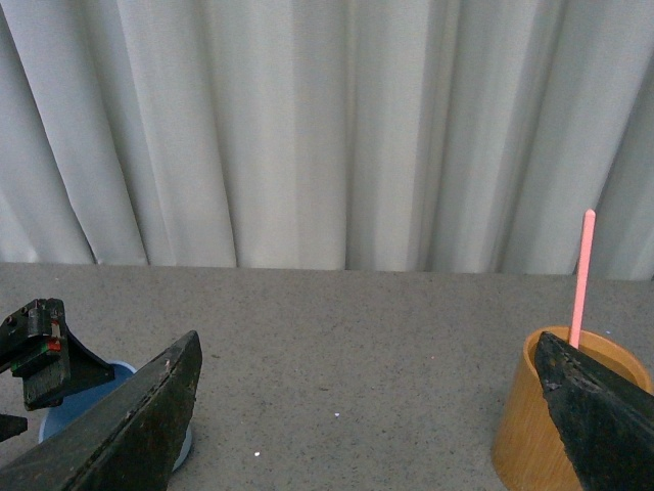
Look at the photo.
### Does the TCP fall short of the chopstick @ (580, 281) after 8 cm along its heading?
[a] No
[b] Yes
[b] Yes

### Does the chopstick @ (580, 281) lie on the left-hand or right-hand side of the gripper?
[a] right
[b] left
[a] right

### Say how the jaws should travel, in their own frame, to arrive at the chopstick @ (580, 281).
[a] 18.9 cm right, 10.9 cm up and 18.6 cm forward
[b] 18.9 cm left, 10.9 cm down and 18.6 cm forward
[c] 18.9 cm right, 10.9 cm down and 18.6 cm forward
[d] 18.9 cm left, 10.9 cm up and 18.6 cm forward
[c] 18.9 cm right, 10.9 cm down and 18.6 cm forward

